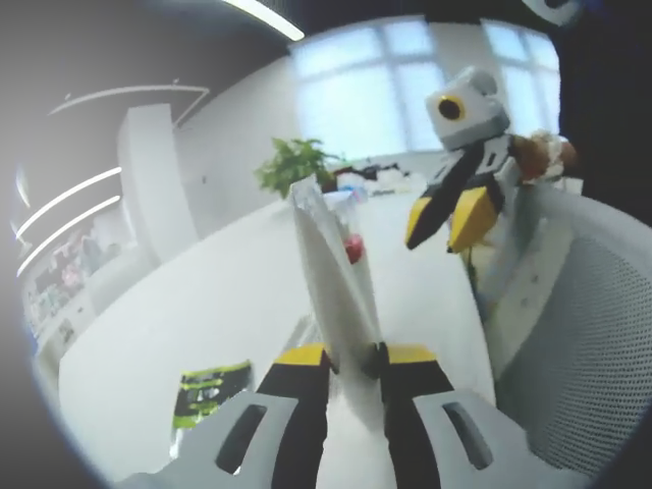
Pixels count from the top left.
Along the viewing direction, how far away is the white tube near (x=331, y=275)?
79mm.

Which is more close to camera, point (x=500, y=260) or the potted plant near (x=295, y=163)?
Point (x=500, y=260).

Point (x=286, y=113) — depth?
1986mm.

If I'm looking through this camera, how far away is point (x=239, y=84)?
1860mm.

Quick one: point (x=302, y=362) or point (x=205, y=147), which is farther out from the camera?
Point (x=205, y=147).

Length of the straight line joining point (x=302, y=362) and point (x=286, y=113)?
2551mm.

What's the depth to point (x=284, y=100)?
1919mm.

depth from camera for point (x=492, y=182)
120mm.

